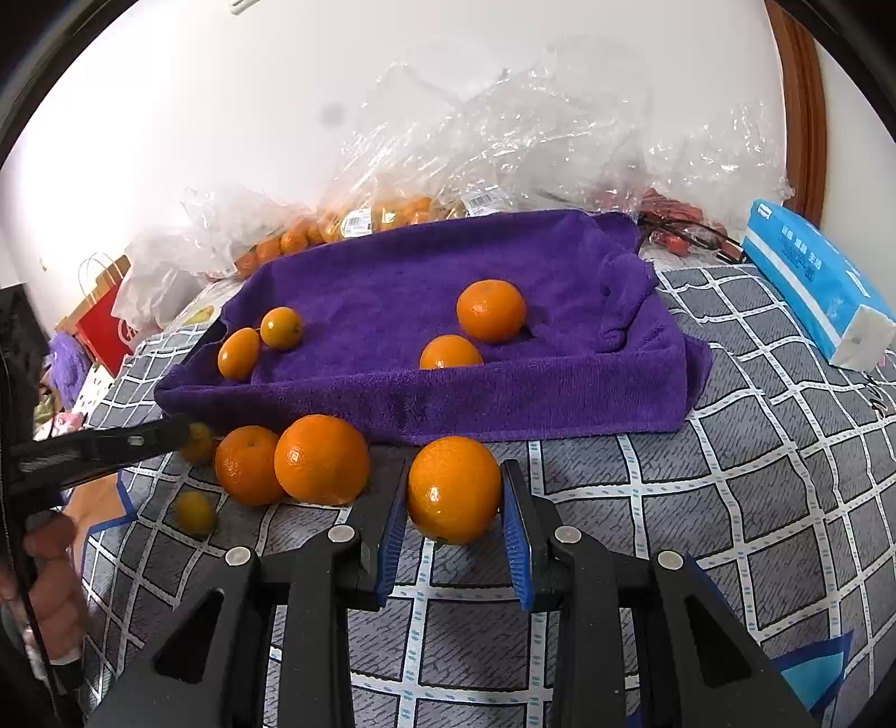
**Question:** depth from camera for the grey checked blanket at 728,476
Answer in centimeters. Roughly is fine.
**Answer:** 11 cm

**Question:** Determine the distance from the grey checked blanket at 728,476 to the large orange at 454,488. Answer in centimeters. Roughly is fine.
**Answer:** 12 cm

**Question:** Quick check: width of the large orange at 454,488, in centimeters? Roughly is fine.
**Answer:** 3 cm

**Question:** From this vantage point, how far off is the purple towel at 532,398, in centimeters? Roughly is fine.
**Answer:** 14 cm

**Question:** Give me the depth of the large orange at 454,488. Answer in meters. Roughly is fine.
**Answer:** 0.10 m

